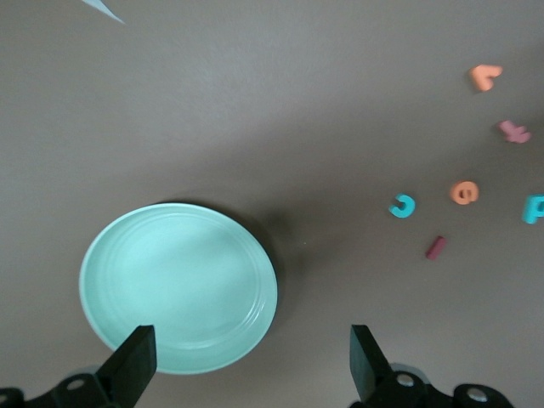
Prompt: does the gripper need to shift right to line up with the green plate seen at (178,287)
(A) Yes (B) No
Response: B

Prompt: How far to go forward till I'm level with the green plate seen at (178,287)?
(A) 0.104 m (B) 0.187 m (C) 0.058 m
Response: B

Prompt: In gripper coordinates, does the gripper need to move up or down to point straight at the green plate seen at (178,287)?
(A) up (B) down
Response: B

